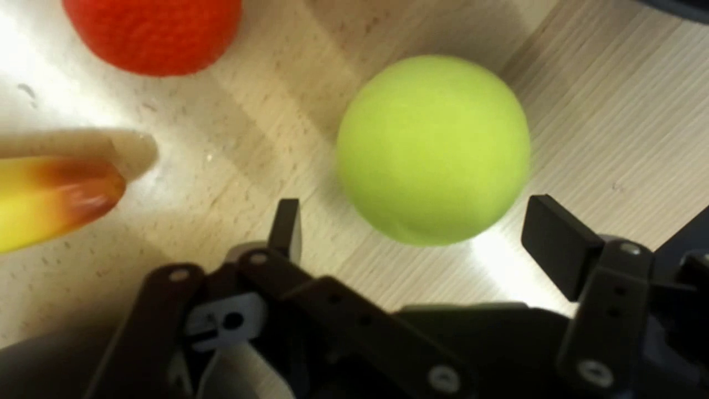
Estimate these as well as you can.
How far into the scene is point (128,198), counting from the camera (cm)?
17.1 cm

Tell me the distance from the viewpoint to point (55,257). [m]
0.182 m

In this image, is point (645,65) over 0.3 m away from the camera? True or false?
False

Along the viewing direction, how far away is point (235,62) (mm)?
152 mm

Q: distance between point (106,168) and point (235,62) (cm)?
6.8 cm

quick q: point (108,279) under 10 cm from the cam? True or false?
False

